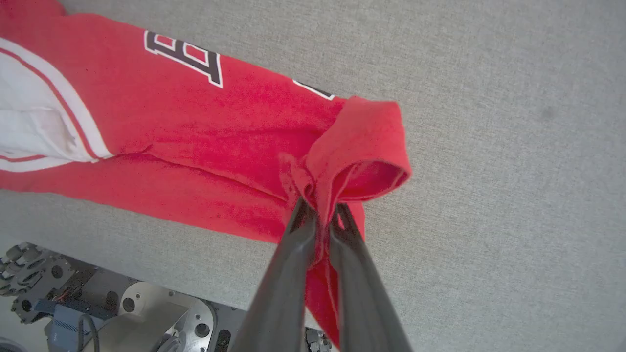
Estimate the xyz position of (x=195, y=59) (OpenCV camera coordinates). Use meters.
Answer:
(-0.087, -0.085, 0.177)

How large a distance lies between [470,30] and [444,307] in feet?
0.75

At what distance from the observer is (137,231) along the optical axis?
0.673ft

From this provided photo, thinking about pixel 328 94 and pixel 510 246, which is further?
pixel 510 246

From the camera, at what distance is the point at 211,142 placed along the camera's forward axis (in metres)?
0.18

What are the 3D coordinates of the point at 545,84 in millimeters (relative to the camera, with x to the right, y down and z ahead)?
(191, -74, 189)

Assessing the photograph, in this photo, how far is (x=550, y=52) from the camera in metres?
0.19

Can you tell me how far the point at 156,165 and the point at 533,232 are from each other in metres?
0.31

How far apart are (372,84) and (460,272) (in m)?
0.17

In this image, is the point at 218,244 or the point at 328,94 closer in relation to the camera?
the point at 328,94

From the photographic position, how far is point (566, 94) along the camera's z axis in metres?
0.19

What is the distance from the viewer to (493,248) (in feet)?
0.65

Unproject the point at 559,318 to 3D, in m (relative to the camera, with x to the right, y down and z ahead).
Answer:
(0.221, 0.130, 0.202)

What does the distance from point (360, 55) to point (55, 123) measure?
0.776 ft

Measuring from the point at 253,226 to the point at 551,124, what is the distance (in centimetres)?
25.7

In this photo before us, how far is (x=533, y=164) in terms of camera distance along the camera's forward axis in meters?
0.19

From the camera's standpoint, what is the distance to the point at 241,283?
0.680 feet

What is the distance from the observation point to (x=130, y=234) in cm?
20.6

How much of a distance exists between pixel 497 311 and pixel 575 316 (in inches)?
3.21

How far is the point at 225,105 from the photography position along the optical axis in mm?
177
